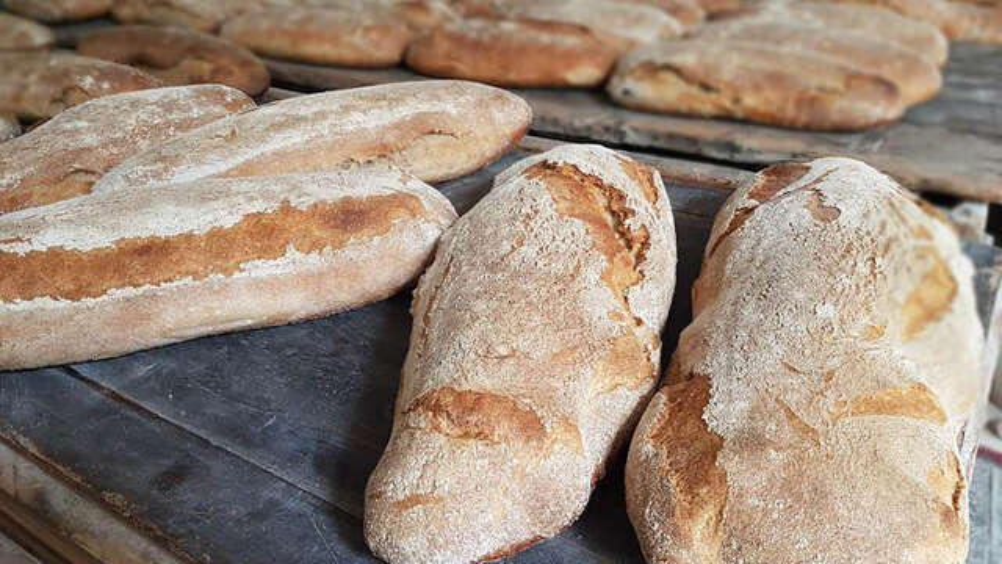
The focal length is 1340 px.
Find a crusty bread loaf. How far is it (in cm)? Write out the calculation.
Position in the image: (343, 133)
Edges: (96, 187), (528, 115)
Size in the image = sqrt((528 - 96)^2 + (187 - 115)^2) = 438 px
Real size: about 34.0 cm
Distance = focal length * real size / size in the image = 1340 * 34.0 / 438 = 104.0 cm
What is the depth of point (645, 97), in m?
1.322
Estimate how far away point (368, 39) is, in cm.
144.8
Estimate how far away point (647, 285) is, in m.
0.878
